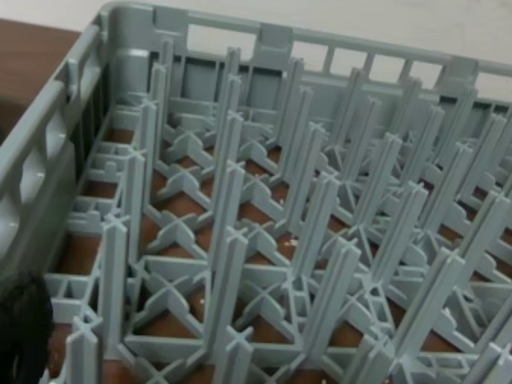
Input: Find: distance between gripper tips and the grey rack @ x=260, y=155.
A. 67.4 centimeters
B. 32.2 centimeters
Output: B
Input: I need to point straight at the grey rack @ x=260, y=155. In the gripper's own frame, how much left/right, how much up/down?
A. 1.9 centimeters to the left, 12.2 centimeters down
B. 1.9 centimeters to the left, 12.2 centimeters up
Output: A
